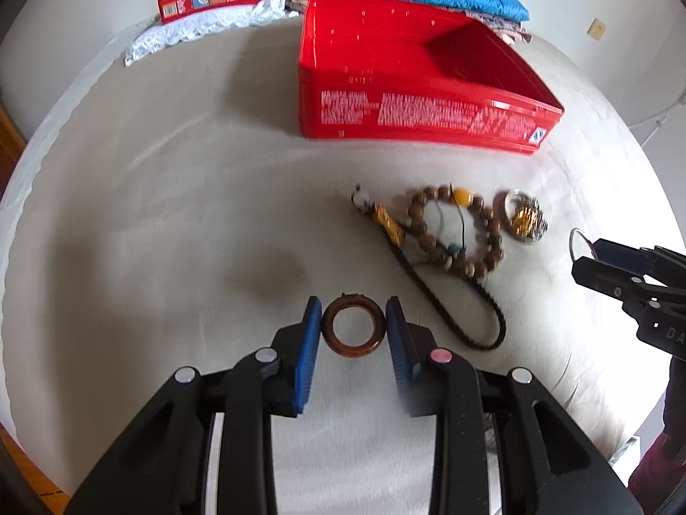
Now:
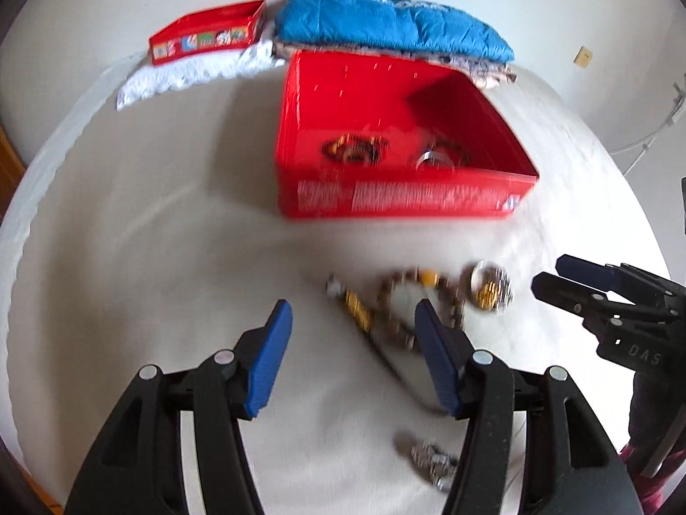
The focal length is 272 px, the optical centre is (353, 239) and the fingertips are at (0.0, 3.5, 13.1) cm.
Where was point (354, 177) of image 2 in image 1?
[380, 89]
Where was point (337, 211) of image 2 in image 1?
[362, 128]
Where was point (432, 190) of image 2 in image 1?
[461, 110]
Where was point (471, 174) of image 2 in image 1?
[500, 95]
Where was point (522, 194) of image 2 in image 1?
[548, 129]
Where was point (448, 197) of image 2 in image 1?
[477, 119]
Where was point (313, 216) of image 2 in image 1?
[335, 136]
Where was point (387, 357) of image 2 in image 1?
[421, 278]
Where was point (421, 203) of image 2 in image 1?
[449, 124]
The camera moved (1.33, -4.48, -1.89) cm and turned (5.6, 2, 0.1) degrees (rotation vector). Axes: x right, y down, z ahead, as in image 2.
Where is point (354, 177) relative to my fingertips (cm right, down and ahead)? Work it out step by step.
In image 1: (380, 89)
Lens distortion: too large to triangulate
Depth ≈ 19.4 cm
Right of the camera = (x − centre x) × depth / focal length = (354 − 353) × 19.4 / 272 = 0.1 cm
Down from the camera = (y − centre y) × depth / focal length = (177 − 239) × 19.4 / 272 = -4.4 cm
From the fingertips = (right, down, depth) − fingertips = (0.1, -4.4, 19.4) − (0.0, 3.5, 13.1) = (0.1, -7.9, 6.3) cm
Would closing now pinch that exact spot? no
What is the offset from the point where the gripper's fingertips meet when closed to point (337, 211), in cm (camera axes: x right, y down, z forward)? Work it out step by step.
In image 1: (362, 128)
Lens distortion: too large to triangulate
Depth ≈ 22.7 cm
Right of the camera = (x − centre x) × depth / focal length = (337 − 353) × 22.7 / 272 = -1.3 cm
Down from the camera = (y − centre y) × depth / focal length = (211 − 239) × 22.7 / 272 = -2.3 cm
From the fingertips = (right, down, depth) − fingertips = (-1.3, -2.3, 22.7) − (0.0, 3.5, 13.1) = (-1.3, -5.8, 9.6) cm
Would closing now pinch that exact spot? no
